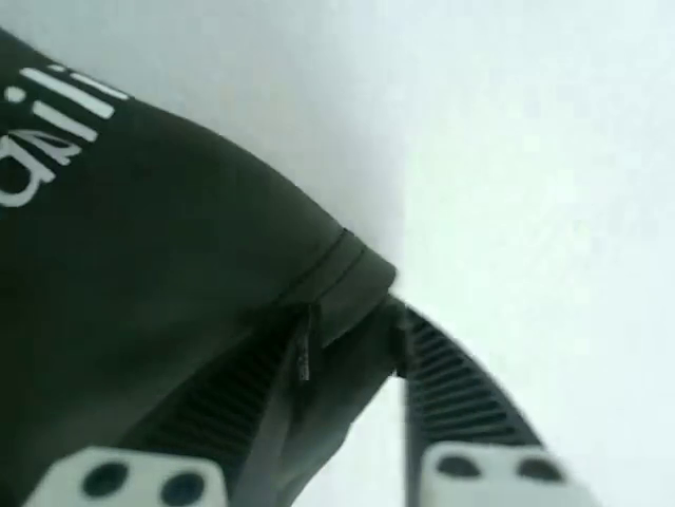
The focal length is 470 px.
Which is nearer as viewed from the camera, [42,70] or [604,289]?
[42,70]

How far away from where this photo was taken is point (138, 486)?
70mm

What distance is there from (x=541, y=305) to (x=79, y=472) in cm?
12.3

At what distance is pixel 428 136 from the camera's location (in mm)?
126

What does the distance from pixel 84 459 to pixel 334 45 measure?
10.2cm

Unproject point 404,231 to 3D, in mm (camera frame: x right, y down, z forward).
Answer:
(16, -6, 134)

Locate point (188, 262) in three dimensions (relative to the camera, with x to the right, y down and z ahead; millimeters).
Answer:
(-43, 2, 129)

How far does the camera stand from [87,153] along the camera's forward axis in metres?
0.120

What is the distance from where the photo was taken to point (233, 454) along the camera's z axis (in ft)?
0.270

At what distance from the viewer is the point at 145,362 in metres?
0.134

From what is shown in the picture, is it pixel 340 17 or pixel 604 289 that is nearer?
pixel 340 17

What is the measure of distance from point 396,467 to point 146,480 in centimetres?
10.8

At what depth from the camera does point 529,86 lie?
0.124 m

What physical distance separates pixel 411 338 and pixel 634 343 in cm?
8.2

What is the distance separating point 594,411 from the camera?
15.7 centimetres

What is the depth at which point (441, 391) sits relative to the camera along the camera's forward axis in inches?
3.81

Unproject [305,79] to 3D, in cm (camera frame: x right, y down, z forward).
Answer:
(-1.1, -4.4, 12.1)

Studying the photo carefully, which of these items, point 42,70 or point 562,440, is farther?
point 562,440

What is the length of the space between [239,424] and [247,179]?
6.3 centimetres

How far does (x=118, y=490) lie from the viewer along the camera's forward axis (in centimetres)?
7.0

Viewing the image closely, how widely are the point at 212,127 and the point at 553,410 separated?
136mm
